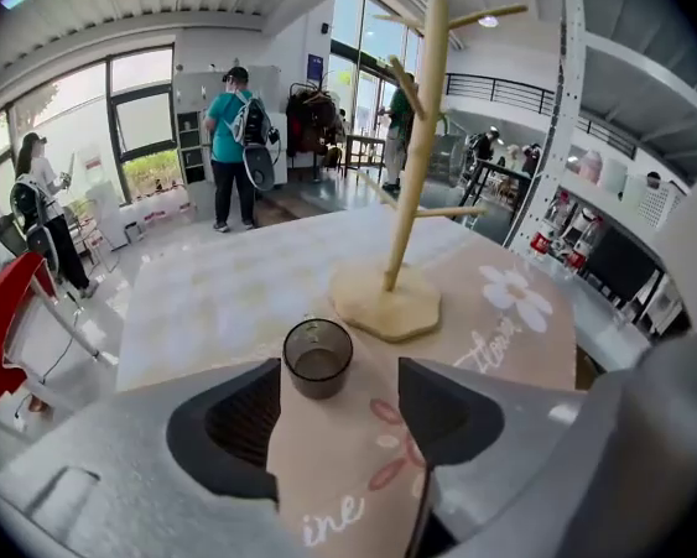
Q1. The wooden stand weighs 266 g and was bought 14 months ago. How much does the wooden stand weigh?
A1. The wooden stand weighs 266 g.

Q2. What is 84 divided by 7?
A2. 12

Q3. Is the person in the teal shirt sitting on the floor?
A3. No, they're standing.

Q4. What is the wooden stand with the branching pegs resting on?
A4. The table.

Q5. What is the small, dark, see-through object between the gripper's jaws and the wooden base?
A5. It is a translucent cup.

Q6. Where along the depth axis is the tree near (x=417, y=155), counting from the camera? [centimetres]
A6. 14.5 cm.

